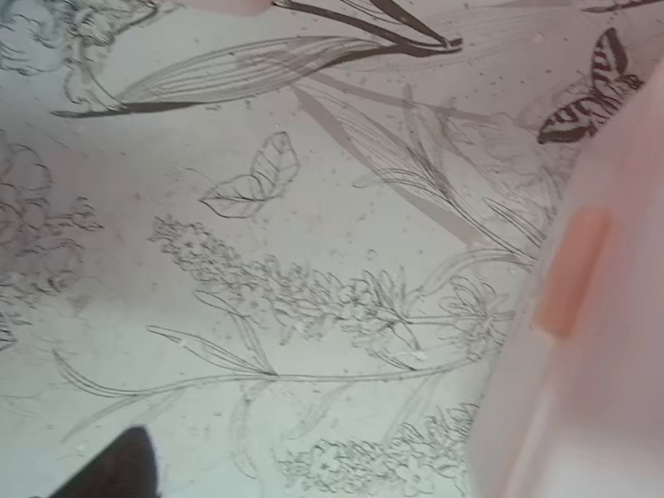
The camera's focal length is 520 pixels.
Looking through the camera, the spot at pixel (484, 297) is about 0.316 m away.
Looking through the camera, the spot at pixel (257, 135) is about 0.347 m away.
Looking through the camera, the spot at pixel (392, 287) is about 0.326 m away.
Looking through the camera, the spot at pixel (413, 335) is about 0.322 m away.
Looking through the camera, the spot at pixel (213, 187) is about 0.349 m away.
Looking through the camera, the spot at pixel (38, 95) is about 0.374 m away.
